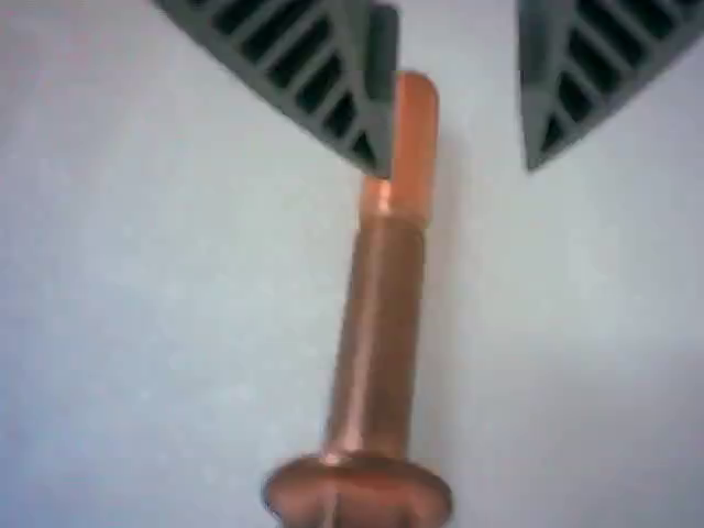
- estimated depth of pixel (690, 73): 139 millimetres.
